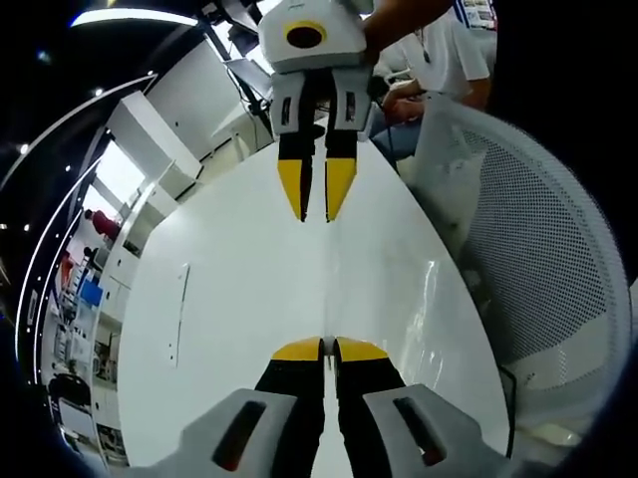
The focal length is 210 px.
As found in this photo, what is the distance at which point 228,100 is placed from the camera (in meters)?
3.538

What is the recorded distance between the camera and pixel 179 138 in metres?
3.761

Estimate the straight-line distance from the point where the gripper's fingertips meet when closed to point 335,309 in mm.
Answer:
171

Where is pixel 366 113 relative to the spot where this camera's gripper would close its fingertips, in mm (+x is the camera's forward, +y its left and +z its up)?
(12, -34, 146)

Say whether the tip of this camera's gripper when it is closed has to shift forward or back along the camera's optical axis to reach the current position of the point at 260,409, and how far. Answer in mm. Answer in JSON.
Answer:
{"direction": "back", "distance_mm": 77}

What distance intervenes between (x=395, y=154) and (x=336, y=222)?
23.18 inches

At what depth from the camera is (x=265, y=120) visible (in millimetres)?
851

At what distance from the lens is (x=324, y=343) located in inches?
4.14

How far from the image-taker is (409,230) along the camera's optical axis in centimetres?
30.9

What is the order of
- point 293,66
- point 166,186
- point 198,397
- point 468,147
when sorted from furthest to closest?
point 166,186
point 198,397
point 468,147
point 293,66

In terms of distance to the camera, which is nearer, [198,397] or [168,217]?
[198,397]

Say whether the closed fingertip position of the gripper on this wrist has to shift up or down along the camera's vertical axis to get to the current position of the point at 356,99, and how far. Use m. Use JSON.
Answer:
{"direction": "up", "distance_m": 0.158}

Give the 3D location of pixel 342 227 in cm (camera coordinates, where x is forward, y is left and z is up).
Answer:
(36.7, -3.1, 2.2)

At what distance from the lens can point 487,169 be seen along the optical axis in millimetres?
201

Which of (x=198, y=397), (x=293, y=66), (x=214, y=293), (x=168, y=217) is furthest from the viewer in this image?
(x=168, y=217)

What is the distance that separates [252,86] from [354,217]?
67.9 cm

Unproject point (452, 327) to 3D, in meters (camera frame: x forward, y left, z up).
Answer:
(0.207, -0.156, -0.107)

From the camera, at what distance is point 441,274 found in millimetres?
251

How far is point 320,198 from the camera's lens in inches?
17.16

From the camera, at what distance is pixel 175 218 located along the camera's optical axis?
82.0 centimetres

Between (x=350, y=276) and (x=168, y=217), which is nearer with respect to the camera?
(x=350, y=276)

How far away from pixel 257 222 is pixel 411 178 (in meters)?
0.351

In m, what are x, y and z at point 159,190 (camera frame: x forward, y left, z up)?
(2.514, 2.606, 0.779)

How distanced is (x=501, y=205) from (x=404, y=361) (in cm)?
23.0

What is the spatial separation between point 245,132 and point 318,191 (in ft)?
7.939

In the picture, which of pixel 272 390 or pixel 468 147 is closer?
pixel 272 390

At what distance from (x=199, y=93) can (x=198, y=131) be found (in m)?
0.979
